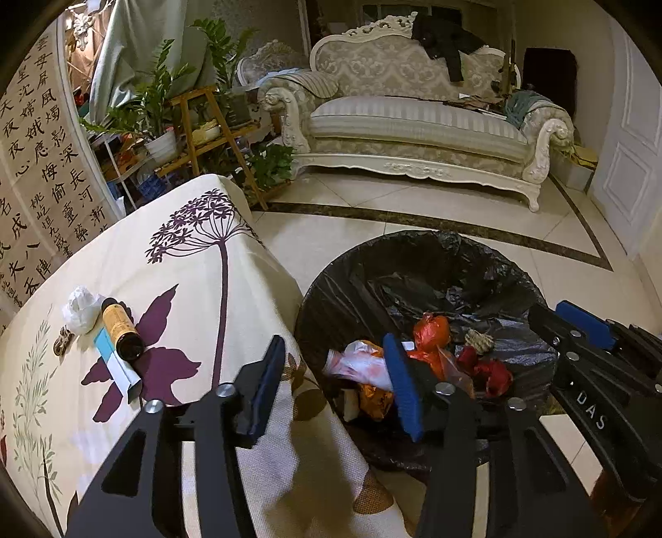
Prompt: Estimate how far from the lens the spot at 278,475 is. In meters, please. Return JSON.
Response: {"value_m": 0.089}

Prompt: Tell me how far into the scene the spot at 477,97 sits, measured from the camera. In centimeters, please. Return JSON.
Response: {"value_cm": 107.8}

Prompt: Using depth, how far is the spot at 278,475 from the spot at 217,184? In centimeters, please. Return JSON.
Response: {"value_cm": 31.9}

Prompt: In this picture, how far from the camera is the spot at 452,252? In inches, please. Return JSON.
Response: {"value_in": 11.8}

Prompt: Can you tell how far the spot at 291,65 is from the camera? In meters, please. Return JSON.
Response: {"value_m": 2.425}

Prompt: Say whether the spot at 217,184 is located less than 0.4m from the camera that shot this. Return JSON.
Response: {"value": true}

